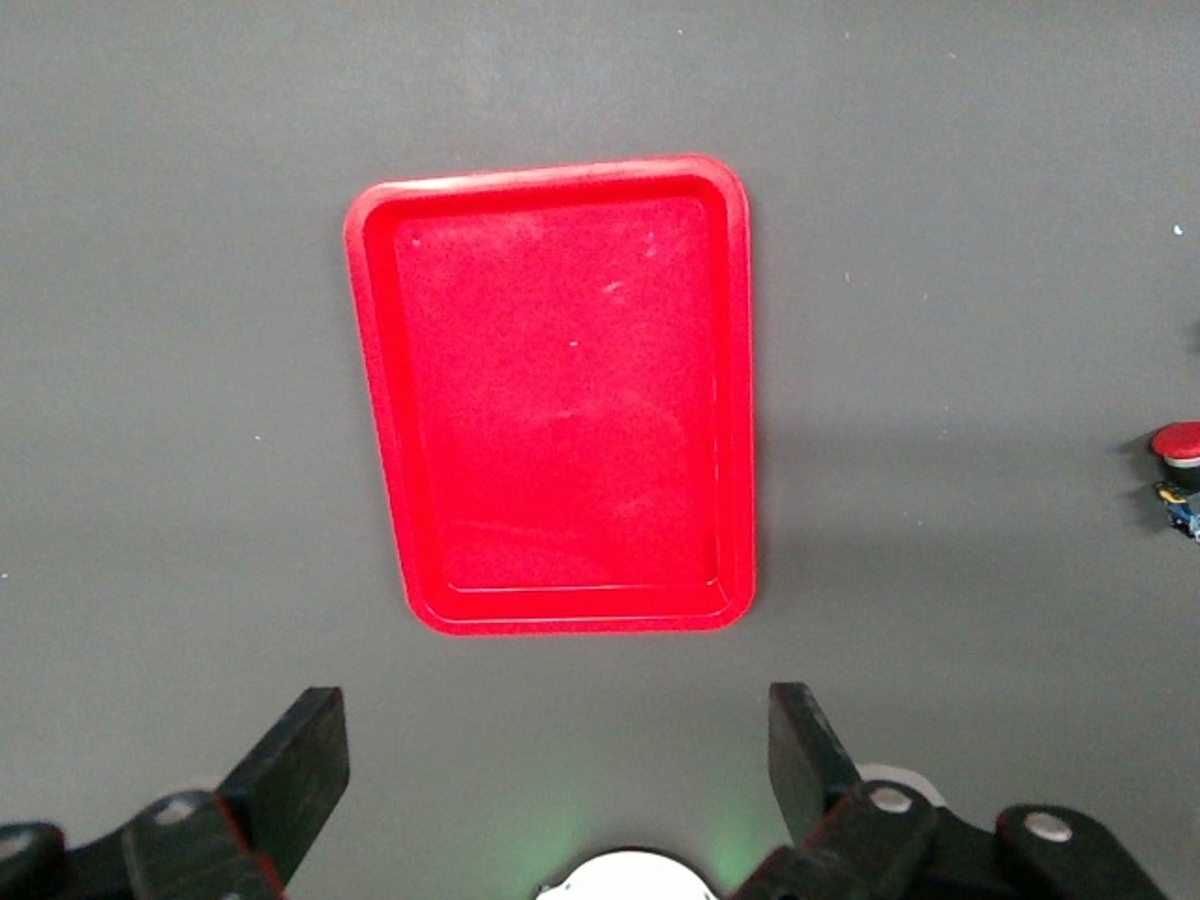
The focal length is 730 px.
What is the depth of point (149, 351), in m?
0.54
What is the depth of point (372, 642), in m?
0.60
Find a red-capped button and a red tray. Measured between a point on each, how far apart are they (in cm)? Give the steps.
Red-capped button: at (1165, 445), depth ≈ 48.7 cm
Red tray: at (555, 314), depth ≈ 50.9 cm
Gap across the image ≈ 42.3 cm
Depth gap = 50.9 − 48.7 = 2.2 cm
Straight-line distance = √(gap across the image² + depth gap²) = √(42.3² + 2.2²) = 42.4 cm
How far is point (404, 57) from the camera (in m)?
0.47
